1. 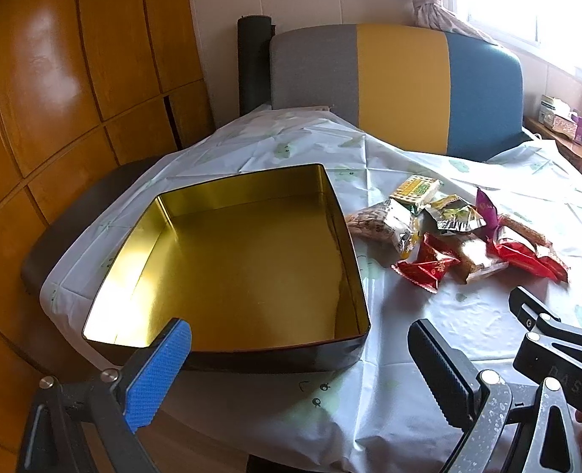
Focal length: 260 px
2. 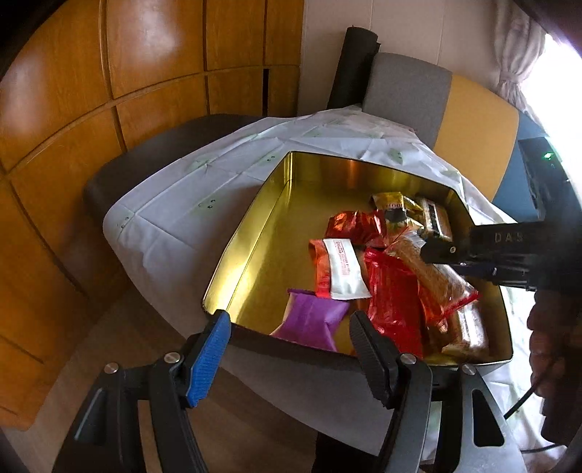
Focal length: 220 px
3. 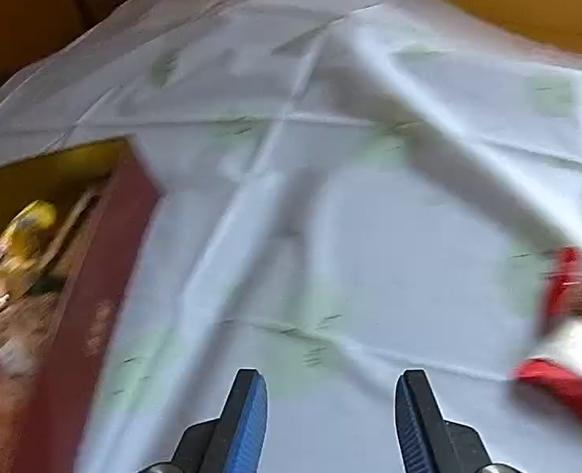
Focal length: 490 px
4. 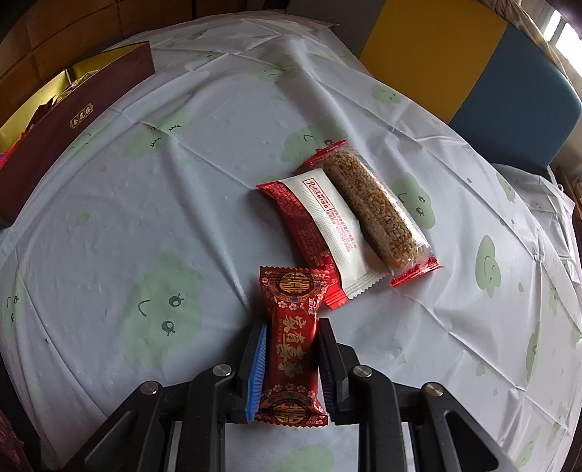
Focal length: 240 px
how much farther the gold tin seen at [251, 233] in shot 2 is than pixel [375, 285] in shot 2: 4 cm
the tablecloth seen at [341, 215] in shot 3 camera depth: 30 cm
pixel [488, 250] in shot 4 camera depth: 17 cm
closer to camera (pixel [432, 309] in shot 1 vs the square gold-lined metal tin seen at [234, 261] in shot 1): pixel [432, 309] in shot 1
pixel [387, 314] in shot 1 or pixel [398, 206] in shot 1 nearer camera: pixel [387, 314] in shot 1
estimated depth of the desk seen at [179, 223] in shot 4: 14 cm
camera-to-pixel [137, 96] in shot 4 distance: 20 cm
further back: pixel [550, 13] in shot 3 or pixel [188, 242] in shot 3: pixel [550, 13] in shot 3
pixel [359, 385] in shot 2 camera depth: 16 cm
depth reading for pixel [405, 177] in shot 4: 19 cm
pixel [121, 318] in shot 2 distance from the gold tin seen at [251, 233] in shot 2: 89 cm
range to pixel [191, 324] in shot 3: 28 cm
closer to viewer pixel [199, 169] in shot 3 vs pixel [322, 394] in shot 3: pixel [322, 394] in shot 3
